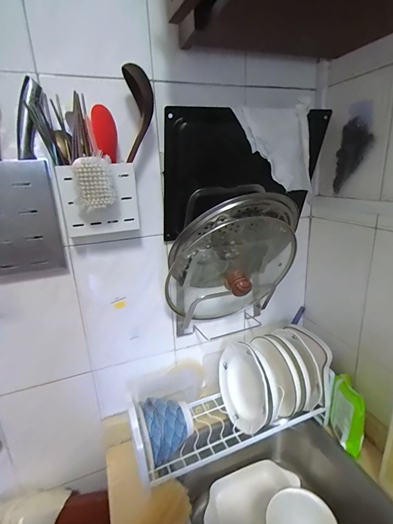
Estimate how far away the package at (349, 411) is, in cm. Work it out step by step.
Edges: (349, 377), (345, 451)
Physical span across the line of sight ≈ 16.5 cm
Apparent span = √((349 - 345)² + (451 - 377)²) = 74 px
Focal length ≈ 290 px
Distance = focal length · physical span / apparent span = 290 · 16.5 / 74 = 64.7 cm
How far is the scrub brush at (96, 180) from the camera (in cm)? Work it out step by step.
Edges: (90, 156), (100, 209)
Physical span across the line of sight ≈ 8.8 cm
Apparent span = √((100 - 90)² + (209 - 156)²) = 54 px
Distance = focal length · physical span / apparent span = 290 · 8.8 / 54 = 47.3 cm
